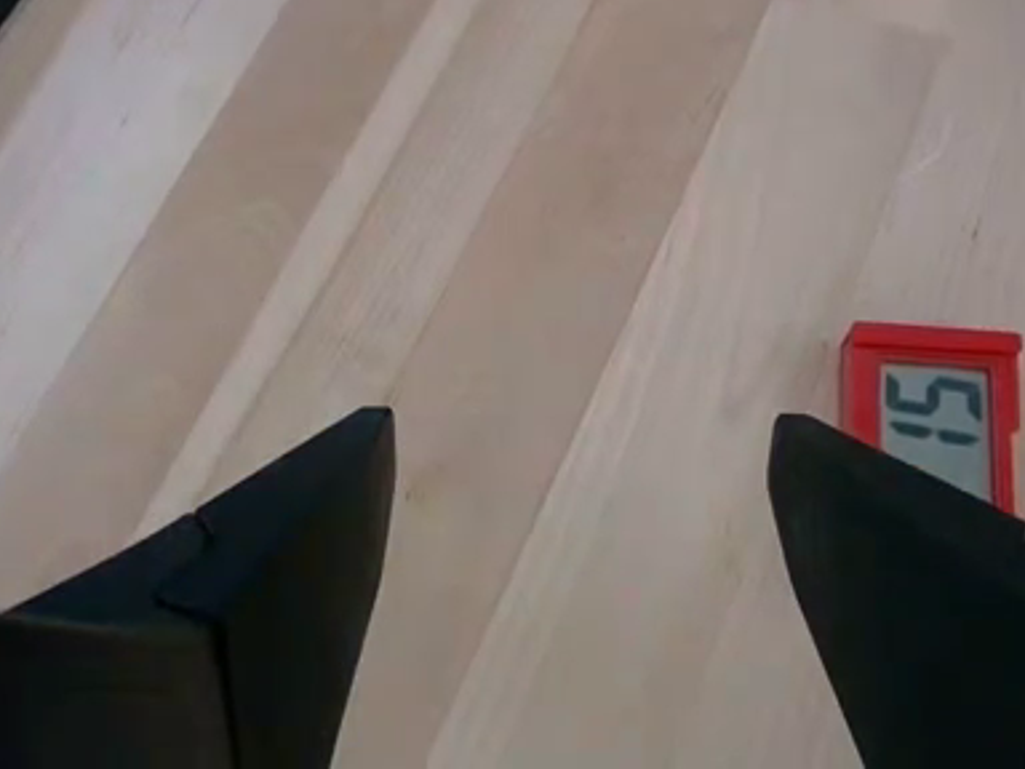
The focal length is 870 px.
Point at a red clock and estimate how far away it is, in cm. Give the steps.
Position in the image: (927, 377)
Opposite edges: (843, 410), (1019, 422)
Size in the image = sqrt((1019 - 843)^2 + (422 - 410)^2) = 176 px
Real size ≈ 3.6 cm
Depth = focal length * real size / size in the image = 870 * 3.6 / 176 = 17.8 cm
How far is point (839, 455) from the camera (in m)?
0.090
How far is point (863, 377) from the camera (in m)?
0.190
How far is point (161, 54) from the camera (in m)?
0.279
